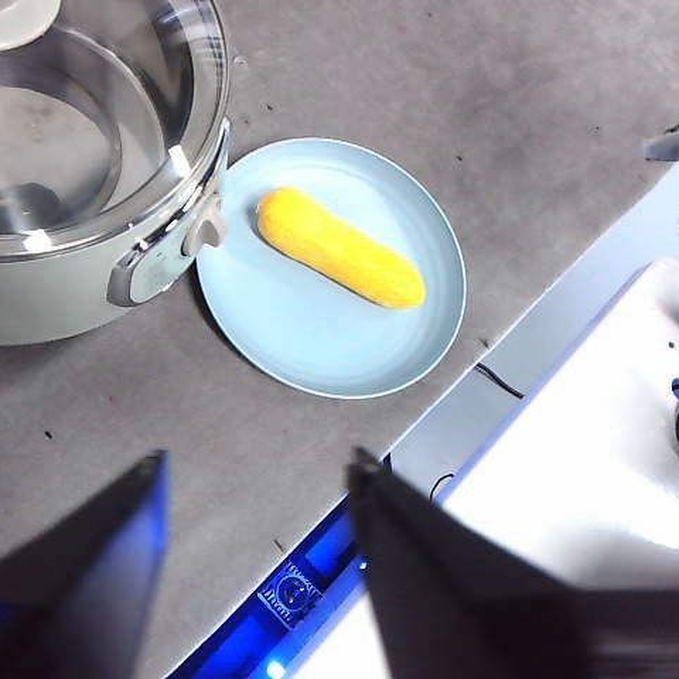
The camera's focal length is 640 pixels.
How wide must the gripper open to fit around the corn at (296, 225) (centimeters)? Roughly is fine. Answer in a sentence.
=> The real width of the corn at (296, 225) is roughly 4 cm.
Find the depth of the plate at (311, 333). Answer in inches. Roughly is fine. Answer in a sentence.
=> The plate at (311, 333) is at a depth of 18 in.
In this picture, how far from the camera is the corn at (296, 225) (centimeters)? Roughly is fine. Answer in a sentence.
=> Seen from the camera, the corn at (296, 225) lies at a depth of 45 cm.
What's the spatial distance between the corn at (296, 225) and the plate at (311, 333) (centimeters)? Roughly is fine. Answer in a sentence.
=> A straight line from the corn at (296, 225) to the plate at (311, 333) would be 8 cm long.
